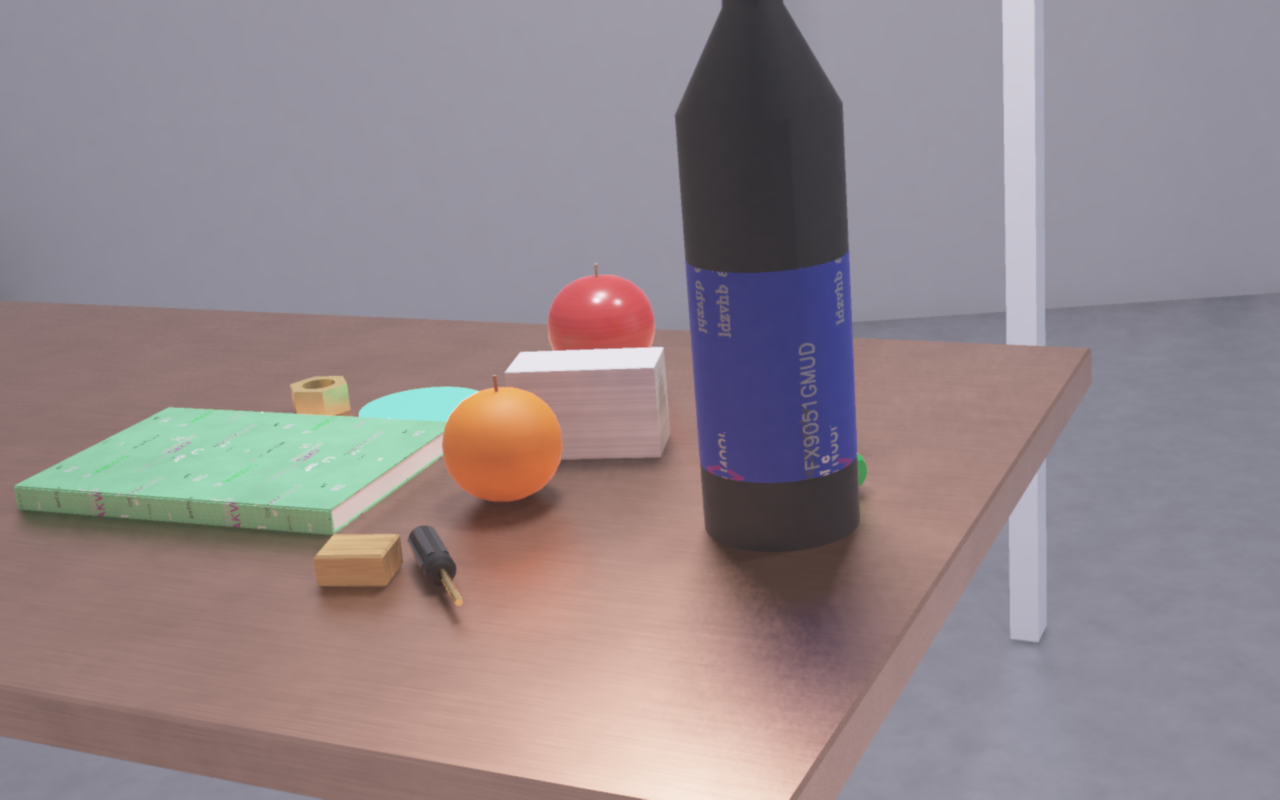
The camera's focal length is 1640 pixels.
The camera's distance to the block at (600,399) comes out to 103.8 cm.
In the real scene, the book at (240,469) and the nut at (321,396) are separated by 14.7 cm, point to point.
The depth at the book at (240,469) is 103.9 cm.
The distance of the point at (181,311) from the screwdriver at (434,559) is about 76.6 cm.
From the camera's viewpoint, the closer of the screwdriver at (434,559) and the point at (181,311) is the screwdriver at (434,559).
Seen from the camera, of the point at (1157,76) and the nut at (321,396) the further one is the point at (1157,76).
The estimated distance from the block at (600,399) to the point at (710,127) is 26.1 cm.
